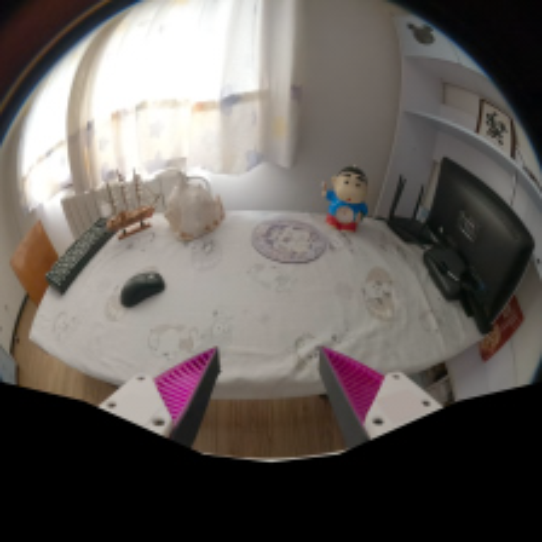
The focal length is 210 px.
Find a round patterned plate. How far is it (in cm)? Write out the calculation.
Location: (289, 240)
Edge pixels: (252, 241), (330, 241)
Size in the image = 330 - 252 = 78 px
Physical size ≈ 24.1 cm
Depth = focal length · physical size / size in the image = 210 · 24.1 / 78 = 64.9 cm
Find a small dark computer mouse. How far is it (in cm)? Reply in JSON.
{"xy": [143, 289], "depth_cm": 42.6}
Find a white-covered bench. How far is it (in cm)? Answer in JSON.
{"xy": [267, 303], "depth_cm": 46.1}
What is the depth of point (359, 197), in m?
0.586
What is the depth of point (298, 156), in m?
0.803
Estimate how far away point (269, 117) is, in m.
0.682
